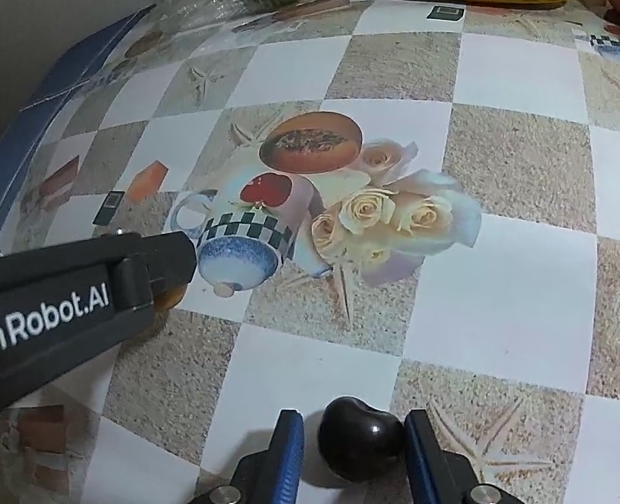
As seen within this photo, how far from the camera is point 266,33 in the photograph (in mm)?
257

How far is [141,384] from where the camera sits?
0.162 meters

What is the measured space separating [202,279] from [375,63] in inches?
5.74

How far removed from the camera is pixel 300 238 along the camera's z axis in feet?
0.540

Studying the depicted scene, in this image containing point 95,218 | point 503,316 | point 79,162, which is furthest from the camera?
point 79,162

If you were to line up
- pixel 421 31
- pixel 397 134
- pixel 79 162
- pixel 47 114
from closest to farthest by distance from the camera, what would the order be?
pixel 397 134
pixel 421 31
pixel 79 162
pixel 47 114

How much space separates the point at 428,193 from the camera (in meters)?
0.154

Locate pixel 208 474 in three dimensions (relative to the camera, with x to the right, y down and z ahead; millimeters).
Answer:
(-41, 84, 132)

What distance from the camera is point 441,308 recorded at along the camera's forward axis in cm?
13.2

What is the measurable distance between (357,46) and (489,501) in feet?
0.756

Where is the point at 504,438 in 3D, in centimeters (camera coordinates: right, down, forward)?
(6.2, 5.8, 10.4)

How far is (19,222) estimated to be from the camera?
28.7 centimetres

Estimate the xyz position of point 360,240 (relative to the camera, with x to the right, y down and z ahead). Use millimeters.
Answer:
(19, -5, 155)

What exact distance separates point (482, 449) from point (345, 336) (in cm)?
6.3

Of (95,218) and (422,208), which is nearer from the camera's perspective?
(422,208)

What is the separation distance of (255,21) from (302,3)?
1.53 inches

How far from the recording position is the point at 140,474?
0.142 meters

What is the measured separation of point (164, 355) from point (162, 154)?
128 mm

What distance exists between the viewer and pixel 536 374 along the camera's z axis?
11.0 cm

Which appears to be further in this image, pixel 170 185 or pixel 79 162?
pixel 79 162

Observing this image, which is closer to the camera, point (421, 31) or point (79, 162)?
point (421, 31)

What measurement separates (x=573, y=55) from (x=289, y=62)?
0.165m

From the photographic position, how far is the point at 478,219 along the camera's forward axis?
141mm
